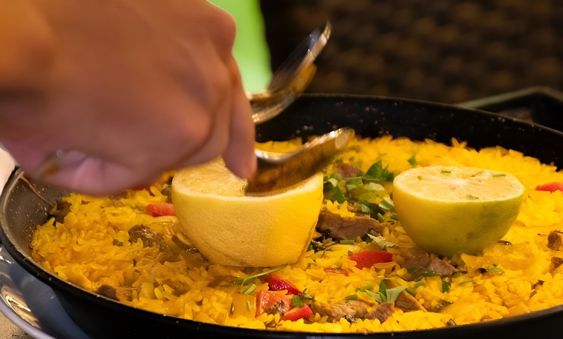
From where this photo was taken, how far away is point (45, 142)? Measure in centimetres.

28.5 centimetres

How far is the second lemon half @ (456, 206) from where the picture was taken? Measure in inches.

17.9 inches

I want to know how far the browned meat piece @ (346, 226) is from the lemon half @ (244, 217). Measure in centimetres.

7.6 centimetres

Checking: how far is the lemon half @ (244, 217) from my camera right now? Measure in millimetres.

443 millimetres

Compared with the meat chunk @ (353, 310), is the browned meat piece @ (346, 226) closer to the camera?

no

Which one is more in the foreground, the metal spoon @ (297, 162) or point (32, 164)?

point (32, 164)

